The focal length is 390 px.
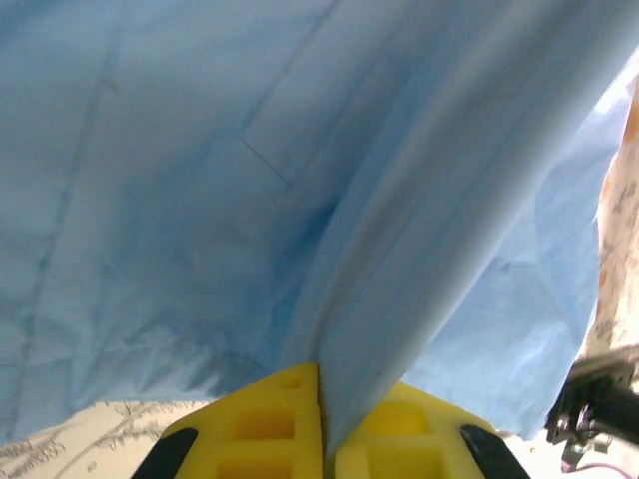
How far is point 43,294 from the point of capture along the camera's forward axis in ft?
0.466

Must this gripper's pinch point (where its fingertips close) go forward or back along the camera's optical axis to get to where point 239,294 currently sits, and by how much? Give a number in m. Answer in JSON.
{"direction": "forward", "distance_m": 0.088}

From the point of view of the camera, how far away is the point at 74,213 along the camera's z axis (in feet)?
0.472

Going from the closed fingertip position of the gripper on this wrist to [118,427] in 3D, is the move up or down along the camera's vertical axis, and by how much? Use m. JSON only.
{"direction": "down", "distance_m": 0.049}

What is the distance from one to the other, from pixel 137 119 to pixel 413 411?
138 millimetres

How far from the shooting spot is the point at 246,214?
177mm

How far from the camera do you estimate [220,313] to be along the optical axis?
0.587 ft

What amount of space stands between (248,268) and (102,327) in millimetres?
64

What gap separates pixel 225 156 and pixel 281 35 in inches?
2.28

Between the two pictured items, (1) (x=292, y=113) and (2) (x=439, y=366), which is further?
(2) (x=439, y=366)

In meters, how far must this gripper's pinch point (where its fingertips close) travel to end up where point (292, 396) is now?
0.022

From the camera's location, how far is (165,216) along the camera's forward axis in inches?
6.32

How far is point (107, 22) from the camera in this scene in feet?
0.437

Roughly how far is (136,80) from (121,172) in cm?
3.4

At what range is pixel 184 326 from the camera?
17.2 cm

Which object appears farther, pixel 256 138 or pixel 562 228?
pixel 562 228

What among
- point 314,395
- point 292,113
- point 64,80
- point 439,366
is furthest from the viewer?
point 439,366

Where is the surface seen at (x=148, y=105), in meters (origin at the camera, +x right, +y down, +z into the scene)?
(-0.066, -0.051, 0.146)

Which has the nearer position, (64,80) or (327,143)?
(64,80)

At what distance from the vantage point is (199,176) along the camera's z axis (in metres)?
0.163

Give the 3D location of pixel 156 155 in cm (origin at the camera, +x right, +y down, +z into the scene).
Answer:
(-6.6, -3.4, 15.3)

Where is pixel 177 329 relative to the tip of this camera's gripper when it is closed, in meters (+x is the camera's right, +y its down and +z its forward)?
(-0.066, 0.005, 0.077)

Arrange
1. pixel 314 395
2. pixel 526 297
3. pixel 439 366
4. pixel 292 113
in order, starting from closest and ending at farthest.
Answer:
pixel 314 395 < pixel 292 113 < pixel 439 366 < pixel 526 297

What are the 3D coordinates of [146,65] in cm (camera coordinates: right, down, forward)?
(-6.5, -6.5, 14.2)

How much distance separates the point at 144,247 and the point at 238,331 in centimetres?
5.8

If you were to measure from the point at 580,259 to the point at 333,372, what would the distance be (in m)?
0.300

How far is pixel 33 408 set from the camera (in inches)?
5.85
